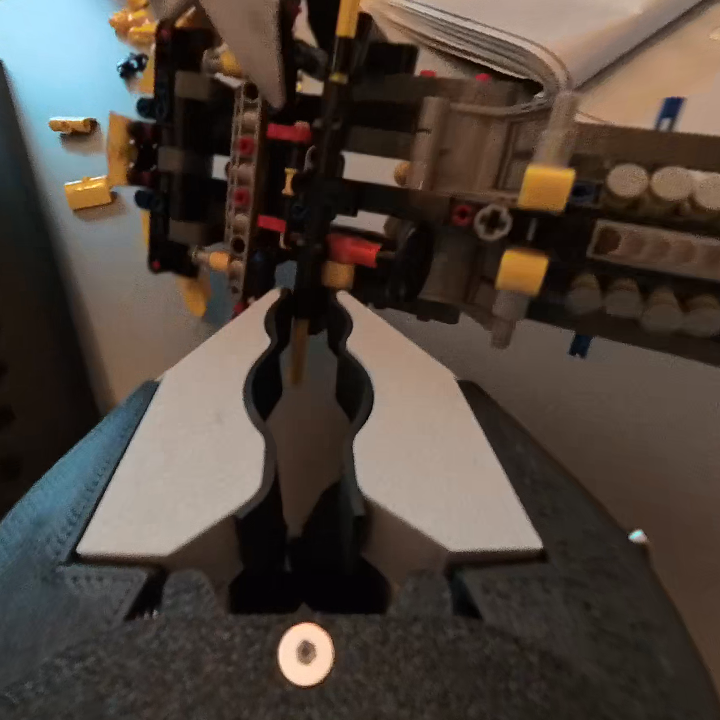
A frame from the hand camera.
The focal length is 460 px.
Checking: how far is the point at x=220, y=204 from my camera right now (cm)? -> About 15.8 cm.
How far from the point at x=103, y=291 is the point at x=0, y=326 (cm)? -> About 4.5 cm.
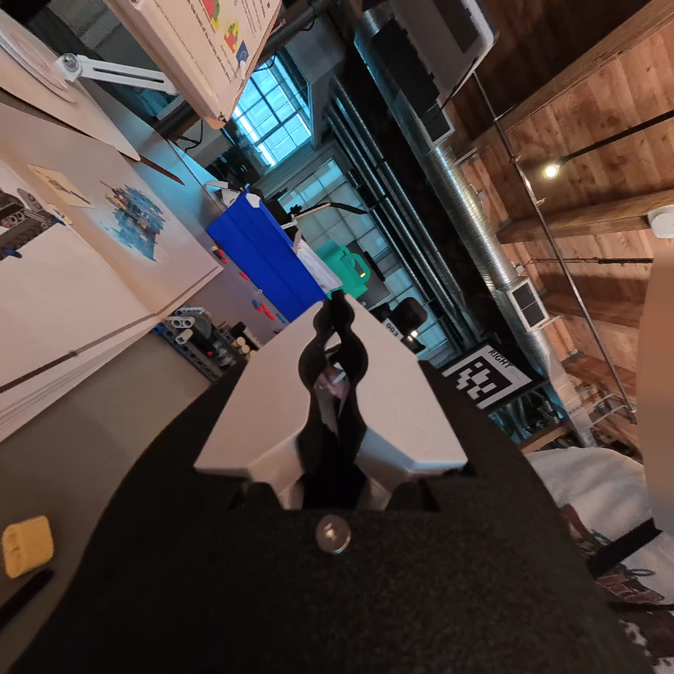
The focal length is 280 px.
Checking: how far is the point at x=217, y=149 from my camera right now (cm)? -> About 455.0 cm.
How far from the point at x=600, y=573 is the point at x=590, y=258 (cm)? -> About 423.1 cm.
